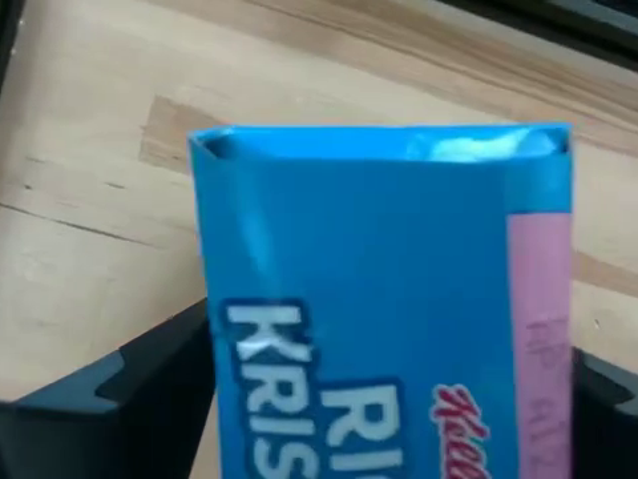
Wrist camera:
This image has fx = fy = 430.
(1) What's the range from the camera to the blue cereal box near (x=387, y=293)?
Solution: 60 millimetres
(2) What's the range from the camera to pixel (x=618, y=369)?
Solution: 71 millimetres
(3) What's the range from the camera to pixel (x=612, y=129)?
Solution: 193 millimetres
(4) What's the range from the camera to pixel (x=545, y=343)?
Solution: 62 millimetres
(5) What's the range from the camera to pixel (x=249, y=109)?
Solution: 164 millimetres
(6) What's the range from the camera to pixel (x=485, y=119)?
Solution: 181 millimetres
